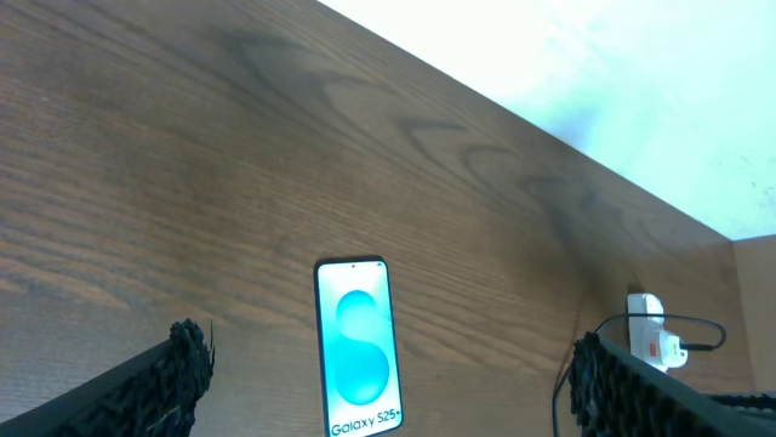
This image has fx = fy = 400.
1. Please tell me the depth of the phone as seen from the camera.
approximately 364 mm
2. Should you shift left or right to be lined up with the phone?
left
